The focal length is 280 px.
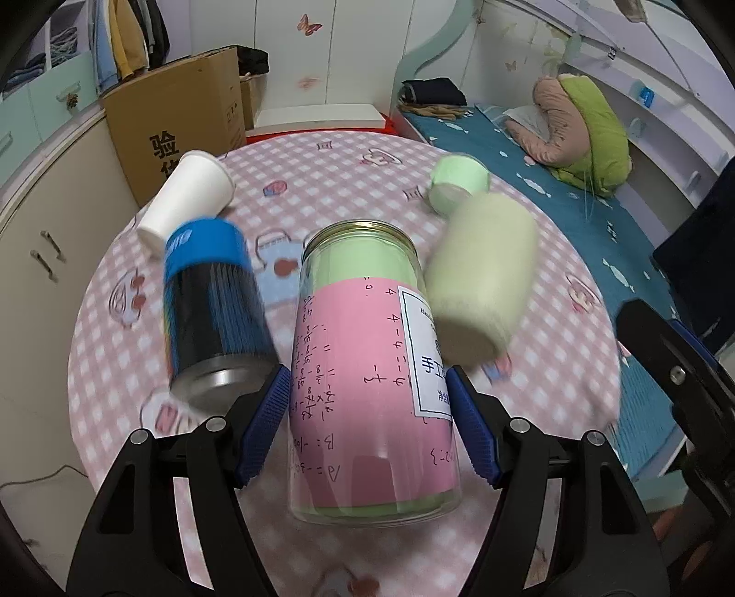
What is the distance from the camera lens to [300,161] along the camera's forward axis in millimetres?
316

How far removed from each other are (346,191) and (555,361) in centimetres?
25.9

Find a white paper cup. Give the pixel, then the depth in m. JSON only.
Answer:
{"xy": [189, 198], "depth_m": 0.192}

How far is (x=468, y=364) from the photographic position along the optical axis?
0.169 m

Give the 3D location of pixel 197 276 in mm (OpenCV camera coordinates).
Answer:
(-89, -10, 129)

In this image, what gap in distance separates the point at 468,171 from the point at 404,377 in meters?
0.222

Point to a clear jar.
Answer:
(368, 358)

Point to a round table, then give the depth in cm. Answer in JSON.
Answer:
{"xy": [551, 400], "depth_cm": 17.0}

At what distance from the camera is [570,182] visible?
100.5 cm

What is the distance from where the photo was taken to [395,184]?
0.301 m

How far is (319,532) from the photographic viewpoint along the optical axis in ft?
0.376

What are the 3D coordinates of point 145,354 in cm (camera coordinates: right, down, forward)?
(-16.7, 4.4, 16.0)

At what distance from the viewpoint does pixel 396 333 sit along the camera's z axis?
10.2 centimetres

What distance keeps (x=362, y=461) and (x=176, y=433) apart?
141 mm

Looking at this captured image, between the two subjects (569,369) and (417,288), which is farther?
(569,369)

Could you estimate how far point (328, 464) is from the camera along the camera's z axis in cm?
7.6

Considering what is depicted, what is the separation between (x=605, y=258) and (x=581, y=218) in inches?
8.47

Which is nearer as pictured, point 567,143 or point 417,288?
point 417,288

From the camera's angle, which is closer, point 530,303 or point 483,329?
point 483,329

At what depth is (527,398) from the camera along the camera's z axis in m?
0.171
